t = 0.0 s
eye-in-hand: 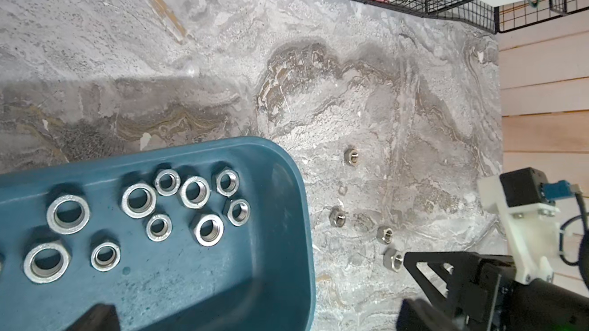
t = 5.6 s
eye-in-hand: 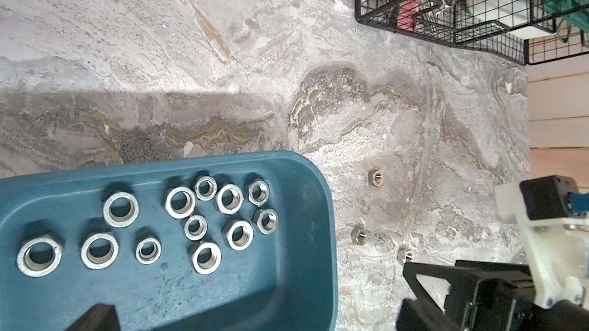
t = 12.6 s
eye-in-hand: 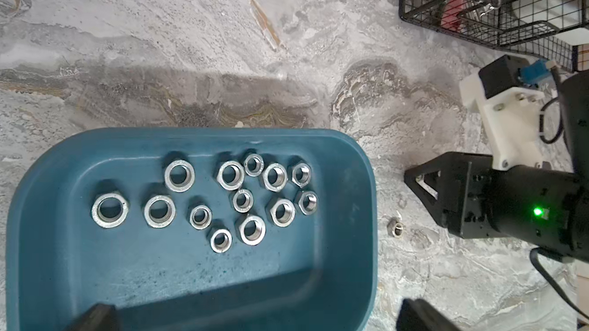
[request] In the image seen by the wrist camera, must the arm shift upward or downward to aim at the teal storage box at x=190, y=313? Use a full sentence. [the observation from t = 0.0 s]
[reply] Pointing the TCP at the teal storage box at x=190, y=313 means moving it in the image down.
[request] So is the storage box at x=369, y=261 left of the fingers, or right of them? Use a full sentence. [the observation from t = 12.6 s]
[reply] With the gripper as reference, the storage box at x=369, y=261 sits to the right.
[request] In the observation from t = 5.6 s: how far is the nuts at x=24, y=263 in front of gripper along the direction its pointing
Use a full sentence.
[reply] The fingertips would draw even with the nuts at x=24, y=263 after a forward move of 7.4 centimetres.
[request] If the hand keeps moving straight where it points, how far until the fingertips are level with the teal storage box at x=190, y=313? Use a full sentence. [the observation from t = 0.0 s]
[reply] Moving straight along its axis, the tool tip reaches the level of the teal storage box at x=190, y=313 after 9.5 centimetres.
